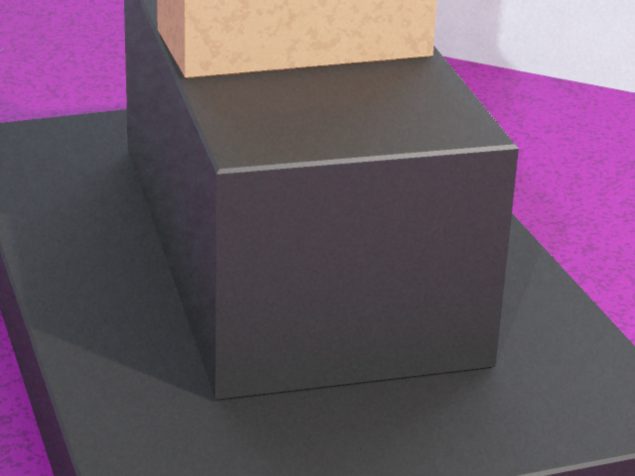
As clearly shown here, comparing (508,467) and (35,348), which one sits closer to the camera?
(508,467)

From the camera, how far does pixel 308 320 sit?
1.234ft

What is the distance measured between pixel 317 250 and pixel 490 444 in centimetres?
6.0

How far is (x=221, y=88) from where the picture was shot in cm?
38.9

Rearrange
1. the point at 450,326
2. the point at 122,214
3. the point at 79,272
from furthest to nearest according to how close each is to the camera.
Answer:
the point at 122,214
the point at 79,272
the point at 450,326

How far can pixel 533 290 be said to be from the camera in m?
0.431

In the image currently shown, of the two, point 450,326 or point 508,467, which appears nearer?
point 508,467

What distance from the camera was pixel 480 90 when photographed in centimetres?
60.8

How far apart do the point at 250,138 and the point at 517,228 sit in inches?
4.77

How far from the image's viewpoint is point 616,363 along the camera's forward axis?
1.318 feet

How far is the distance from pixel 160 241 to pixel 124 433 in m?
0.088

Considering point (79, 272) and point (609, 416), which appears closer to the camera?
point (609, 416)

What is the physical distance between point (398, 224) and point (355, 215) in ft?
0.036

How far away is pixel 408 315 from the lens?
0.383m

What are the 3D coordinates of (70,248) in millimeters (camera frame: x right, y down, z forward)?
(-68, 3, 442)

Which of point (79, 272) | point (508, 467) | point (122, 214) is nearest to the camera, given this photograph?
point (508, 467)

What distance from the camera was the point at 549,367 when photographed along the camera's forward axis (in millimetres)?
399

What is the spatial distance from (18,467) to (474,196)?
0.430 ft

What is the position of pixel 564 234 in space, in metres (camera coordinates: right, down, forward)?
(0.078, -0.001, 0.512)

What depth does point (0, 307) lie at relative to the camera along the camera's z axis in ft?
1.504

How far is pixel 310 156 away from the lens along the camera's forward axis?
0.359m

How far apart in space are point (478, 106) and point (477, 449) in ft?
0.268

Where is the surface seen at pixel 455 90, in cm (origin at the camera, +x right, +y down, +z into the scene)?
(3.4, -3.6, 39.3)
